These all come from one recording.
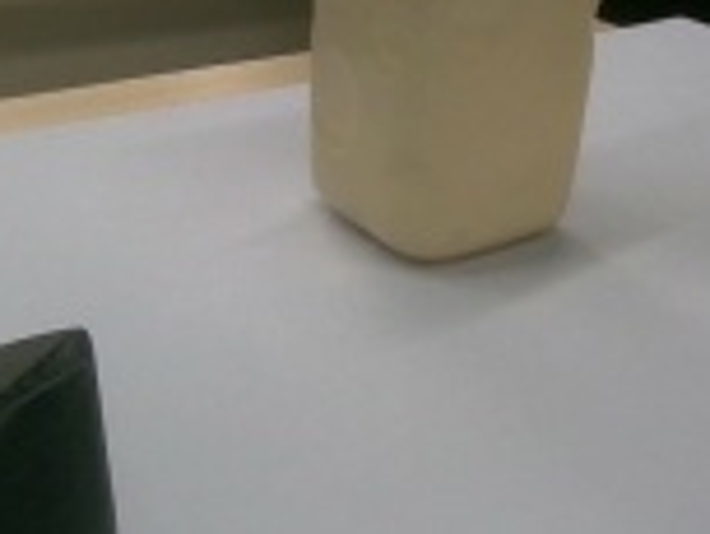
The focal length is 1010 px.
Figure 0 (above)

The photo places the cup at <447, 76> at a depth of three hundred twenty-six millimetres.
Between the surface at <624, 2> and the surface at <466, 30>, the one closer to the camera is the surface at <466, 30>.
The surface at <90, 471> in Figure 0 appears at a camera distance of eighty-seven millimetres.
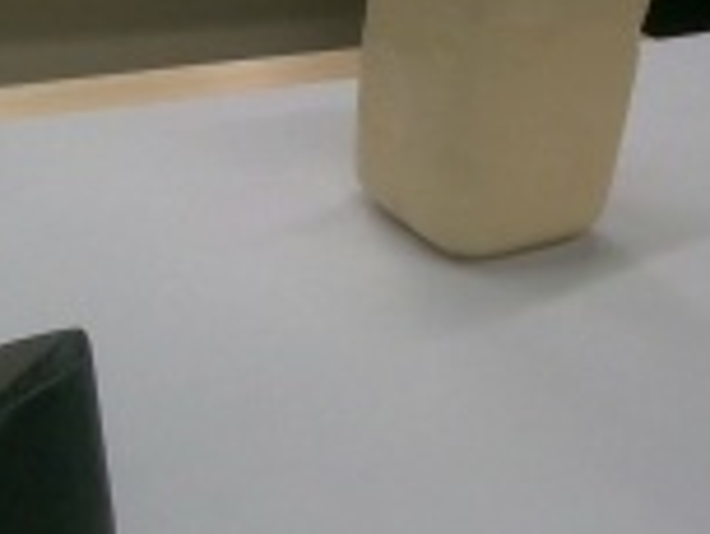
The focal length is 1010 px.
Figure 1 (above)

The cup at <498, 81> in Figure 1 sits three hundred thirty-one millimetres from the camera.
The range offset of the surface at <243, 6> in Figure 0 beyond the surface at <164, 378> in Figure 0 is one thousand five hundred thirty-four millimetres.
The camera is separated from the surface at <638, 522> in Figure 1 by two hundred fifty-two millimetres.
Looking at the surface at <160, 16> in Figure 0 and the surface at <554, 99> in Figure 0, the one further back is the surface at <160, 16> in Figure 0.
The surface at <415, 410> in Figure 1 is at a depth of two hundred ninety-one millimetres.
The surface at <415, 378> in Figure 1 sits three hundred five millimetres from the camera.
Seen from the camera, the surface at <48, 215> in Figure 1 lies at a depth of three hundred eighty-one millimetres.
